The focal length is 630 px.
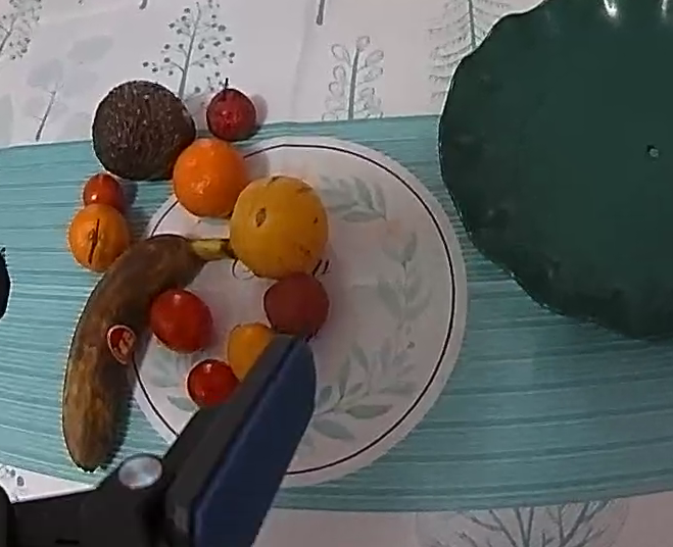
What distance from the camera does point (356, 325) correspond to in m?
0.33

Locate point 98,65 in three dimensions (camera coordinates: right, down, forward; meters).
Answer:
(-0.201, -0.154, 0.461)

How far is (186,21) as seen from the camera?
45.8cm

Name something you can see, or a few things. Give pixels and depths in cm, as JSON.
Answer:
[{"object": "white leaf-patterned plate", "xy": [404, 291], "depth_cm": 33.1}, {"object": "browned banana", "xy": [113, 342], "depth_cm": 33.0}, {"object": "empty dark green scalloped dish", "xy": [644, 158], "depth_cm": 31.7}, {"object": "dark avocado", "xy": [141, 128], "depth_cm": 35.1}]

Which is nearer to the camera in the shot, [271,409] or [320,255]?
[271,409]

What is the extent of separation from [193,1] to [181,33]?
3.6cm

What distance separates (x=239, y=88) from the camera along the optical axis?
1.363 feet

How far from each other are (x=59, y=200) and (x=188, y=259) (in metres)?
0.14

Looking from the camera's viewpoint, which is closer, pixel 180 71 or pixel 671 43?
pixel 671 43

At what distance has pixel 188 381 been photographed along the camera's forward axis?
31.9 centimetres

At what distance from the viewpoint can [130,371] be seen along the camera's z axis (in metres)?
0.35

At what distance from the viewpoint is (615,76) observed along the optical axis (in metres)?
0.34

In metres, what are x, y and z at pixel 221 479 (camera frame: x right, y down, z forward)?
(-0.018, 0.030, 0.089)

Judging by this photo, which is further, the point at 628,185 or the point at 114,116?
the point at 114,116

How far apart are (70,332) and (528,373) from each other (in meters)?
0.27

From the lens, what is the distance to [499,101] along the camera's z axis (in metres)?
0.35

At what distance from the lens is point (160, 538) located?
81mm

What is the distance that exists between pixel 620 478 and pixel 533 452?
0.04m
